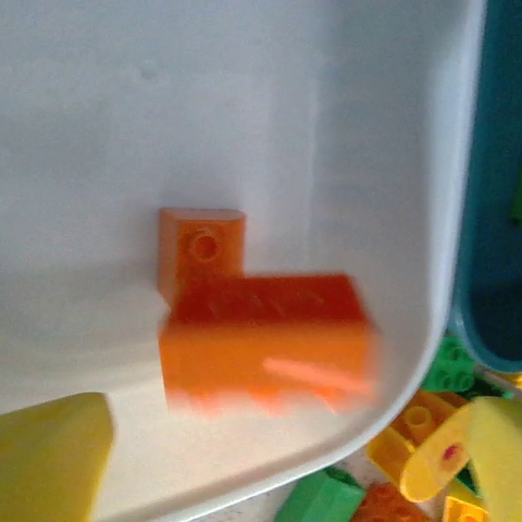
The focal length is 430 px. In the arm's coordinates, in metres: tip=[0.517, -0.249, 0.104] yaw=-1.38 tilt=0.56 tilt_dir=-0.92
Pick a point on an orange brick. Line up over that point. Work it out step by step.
Orange brick: pixel (264, 337)
Spot straight below the gripper: (249, 374)
Error right in the image ≈ 0.004 m
Error up in the image ≈ 0.010 m
Image right, in the arm's axes = (cos(yaw), sin(yaw)) = (cos(-1.38), sin(-1.38)) = (0.190, -0.982)
Image up, in the arm's axes = (-sin(yaw), cos(yaw)) = (0.982, 0.190)
Move = error right · image right + error up · image up = 0.004 · (0.190, -0.982) + 0.010 · (0.982, 0.190) = (0.011, -0.002) m
New position = tip + move = (0.517, -0.249) + (0.011, -0.002) = (0.528, -0.251) m
Distance to move = √(0.011² + (-0.002)²) = 0.011 m
Lined up already (within 0.02 m)? 0.011 < 0.02, so yes
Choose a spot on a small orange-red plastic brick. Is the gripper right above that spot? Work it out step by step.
Small orange-red plastic brick: pixel (385, 505)
Spot straight below the gripper: (249, 374)
Error right in the image ≈ 0.104 m
Error up in the image ≈ -0.133 m
Image right, in the arm's axes = (cos(yaw), sin(yaw)) = (cos(-1.38), sin(-1.38)) = (0.190, -0.982)
Image up, in the arm's axes = (-sin(yaw), cos(yaw)) = (0.982, 0.190)
Move = error right · image right + error up · image up = 0.104 · (0.190, -0.982) + (-0.133) · (0.982, 0.190) = (-0.111, -0.127) m
New position = tip + move = (0.517, -0.249) + (-0.111, -0.127) = (0.406, -0.376) m
Distance to move = √((-0.111)² + (-0.127)²) = 0.169 m
Lined up (within 0.02 m)? 0.169 ≥ 0.02, so no
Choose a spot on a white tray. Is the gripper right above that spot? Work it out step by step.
White tray: pixel (312, 116)
Spot straight below the gripper: (249, 374)
Error right in the image ≈ 0.053 m
Error up in the image ≈ 0.072 m
Image right, in the arm's axes = (cos(yaw), sin(yaw)) = (cos(-1.38), sin(-1.38)) = (0.190, -0.982)
Image up, in the arm's axes = (-sin(yaw), cos(yaw)) = (0.982, 0.190)
Move = error right · image right + error up · image up = 0.053 · (0.190, -0.982) + 0.072 · (0.982, 0.190) = (0.081, -0.038) m
New position = tip + move = (0.517, -0.249) + (0.081, -0.038) = (0.598, -0.287) m
Distance to move = √(0.081² + (-0.038)²) = 0.089 m
Lined up (within 0.02 m)? 0.089 ≥ 0.02, so no
